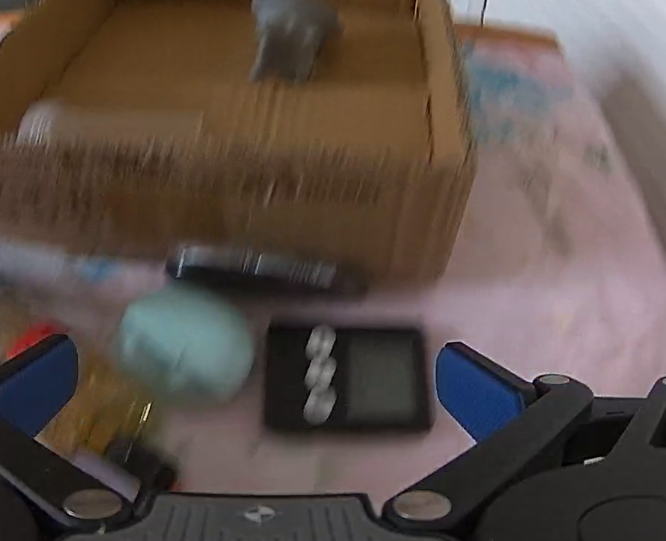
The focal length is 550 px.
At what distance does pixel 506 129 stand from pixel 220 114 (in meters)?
0.177

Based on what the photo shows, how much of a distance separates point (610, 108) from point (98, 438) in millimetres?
526

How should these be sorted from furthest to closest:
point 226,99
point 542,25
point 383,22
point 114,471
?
point 542,25, point 383,22, point 226,99, point 114,471

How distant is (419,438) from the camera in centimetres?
21.9

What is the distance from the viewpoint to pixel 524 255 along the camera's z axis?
10.82 inches

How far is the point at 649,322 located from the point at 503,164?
0.414 feet

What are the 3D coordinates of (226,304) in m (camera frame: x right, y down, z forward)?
(-0.045, 0.015, 0.236)

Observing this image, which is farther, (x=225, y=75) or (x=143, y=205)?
(x=225, y=75)

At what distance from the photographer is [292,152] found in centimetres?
19.7

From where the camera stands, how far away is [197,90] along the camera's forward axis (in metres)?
0.316

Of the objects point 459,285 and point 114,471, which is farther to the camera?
point 459,285

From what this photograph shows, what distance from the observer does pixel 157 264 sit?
10.13 inches

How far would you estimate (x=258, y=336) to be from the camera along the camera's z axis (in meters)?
0.241

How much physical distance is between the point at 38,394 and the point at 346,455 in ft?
0.451

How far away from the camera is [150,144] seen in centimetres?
20.0

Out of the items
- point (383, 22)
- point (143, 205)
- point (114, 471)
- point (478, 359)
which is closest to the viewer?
point (478, 359)

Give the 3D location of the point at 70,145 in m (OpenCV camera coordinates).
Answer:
(-0.102, -0.048, 0.198)

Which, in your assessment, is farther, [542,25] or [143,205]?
[542,25]

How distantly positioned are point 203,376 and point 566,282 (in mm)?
180

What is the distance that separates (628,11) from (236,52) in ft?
1.206

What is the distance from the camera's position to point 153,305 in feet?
0.736

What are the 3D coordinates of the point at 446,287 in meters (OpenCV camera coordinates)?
(0.054, 0.009, 0.262)

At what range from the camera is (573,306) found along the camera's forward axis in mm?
256
